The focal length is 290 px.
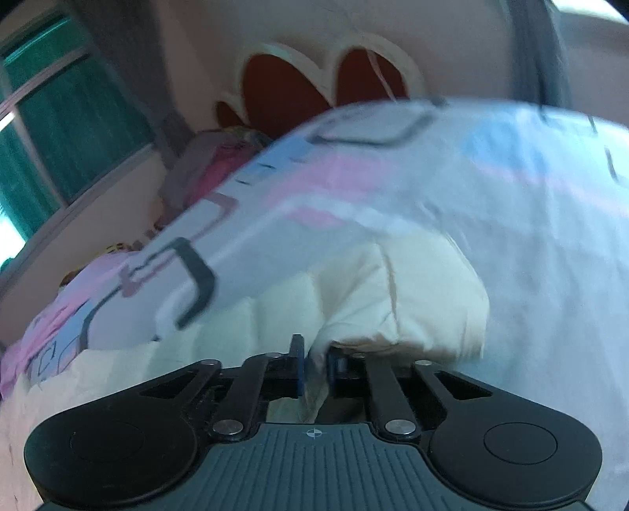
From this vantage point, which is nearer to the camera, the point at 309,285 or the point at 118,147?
the point at 309,285

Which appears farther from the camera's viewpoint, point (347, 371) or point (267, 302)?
point (267, 302)

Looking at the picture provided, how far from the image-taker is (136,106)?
127.9cm

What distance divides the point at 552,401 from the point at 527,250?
12.2 cm

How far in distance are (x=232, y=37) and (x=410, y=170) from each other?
4.733 feet

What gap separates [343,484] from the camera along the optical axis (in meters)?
0.04

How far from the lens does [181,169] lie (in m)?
1.35

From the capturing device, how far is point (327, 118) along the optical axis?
0.66 meters

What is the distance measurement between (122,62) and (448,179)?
73.73 inches

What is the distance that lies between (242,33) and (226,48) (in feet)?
0.68

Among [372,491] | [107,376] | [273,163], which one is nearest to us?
[372,491]

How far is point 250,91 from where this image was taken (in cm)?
123.4

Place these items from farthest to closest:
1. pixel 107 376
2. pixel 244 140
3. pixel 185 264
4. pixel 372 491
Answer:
pixel 244 140
pixel 185 264
pixel 107 376
pixel 372 491

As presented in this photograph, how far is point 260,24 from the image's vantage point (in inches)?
37.13

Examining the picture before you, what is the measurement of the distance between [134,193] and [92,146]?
434 mm

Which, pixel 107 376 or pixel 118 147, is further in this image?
pixel 118 147

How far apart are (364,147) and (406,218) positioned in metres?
0.23

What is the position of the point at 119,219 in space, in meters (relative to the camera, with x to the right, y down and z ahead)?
(-1.199, -0.315, 1.473)

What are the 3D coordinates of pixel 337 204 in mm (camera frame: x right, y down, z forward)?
(25, -77, 330)

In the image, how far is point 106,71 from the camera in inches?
42.38

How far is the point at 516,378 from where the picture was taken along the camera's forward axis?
12.8 cm

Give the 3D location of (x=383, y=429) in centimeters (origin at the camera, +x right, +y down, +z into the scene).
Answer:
(1.5, 3.5, 5.6)

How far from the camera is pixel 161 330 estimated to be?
0.28 metres
